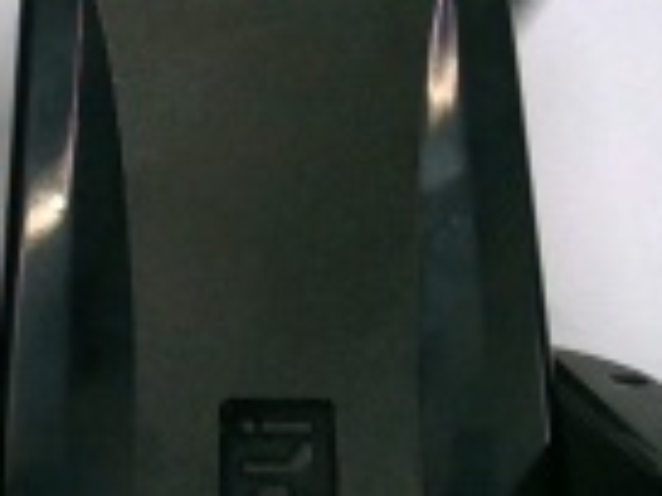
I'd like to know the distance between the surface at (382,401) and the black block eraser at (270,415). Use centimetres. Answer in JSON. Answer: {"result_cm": 0.9}
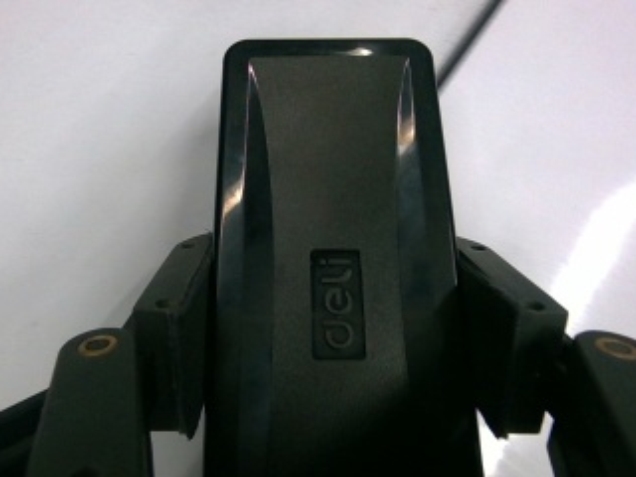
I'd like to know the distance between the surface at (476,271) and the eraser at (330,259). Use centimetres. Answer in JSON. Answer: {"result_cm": 2.6}
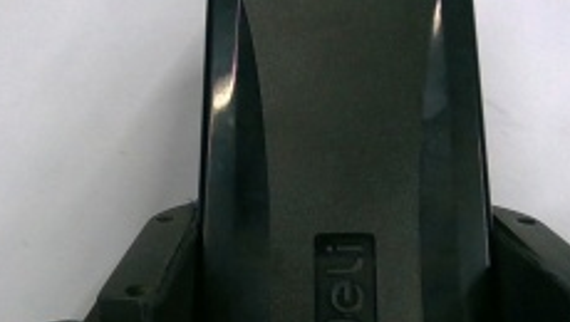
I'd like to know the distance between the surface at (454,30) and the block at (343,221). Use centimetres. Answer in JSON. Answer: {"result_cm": 3.8}
